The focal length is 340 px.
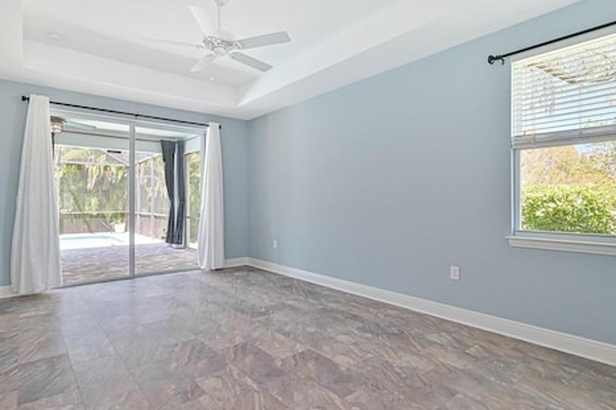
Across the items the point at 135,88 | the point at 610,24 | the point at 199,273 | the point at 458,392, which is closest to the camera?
the point at 458,392

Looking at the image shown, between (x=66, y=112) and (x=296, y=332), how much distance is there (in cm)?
400

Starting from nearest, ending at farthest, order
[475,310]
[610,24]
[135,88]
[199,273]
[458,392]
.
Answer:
[458,392] < [610,24] < [475,310] < [135,88] < [199,273]

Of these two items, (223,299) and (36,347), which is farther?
(223,299)

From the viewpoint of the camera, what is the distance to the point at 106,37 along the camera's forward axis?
3.46 meters

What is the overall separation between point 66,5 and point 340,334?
3752 millimetres

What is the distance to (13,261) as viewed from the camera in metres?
3.65

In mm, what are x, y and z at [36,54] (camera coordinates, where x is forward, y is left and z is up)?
(3439, 2962, 1633)

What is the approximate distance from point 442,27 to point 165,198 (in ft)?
18.8

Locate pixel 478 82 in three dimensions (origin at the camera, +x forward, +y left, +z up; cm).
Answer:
(328, -150, 110)

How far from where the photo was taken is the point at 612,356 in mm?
2599

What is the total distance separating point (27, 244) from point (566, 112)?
5469 millimetres

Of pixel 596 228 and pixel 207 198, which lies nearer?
pixel 596 228

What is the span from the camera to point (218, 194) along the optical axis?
5439 mm

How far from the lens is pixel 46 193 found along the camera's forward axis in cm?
383

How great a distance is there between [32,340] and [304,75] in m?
3.71

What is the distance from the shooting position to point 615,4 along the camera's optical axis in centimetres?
265

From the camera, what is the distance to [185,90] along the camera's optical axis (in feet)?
15.4

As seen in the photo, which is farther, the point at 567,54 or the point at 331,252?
the point at 331,252

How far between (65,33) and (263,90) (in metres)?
2.33

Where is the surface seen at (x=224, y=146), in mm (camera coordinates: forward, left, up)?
(5742, 1453, 988)

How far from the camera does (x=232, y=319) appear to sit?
320 cm

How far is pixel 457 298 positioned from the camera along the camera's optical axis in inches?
133
